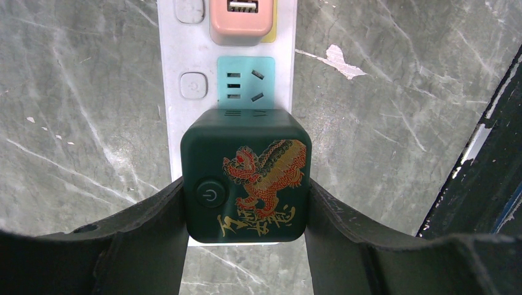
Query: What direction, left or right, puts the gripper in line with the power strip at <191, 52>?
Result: left
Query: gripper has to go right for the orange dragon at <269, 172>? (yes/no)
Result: yes
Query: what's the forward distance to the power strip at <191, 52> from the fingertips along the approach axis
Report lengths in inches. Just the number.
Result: 2.3
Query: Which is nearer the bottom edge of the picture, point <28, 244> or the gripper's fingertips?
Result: point <28, 244>
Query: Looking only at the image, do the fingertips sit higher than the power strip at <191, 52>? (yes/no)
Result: no
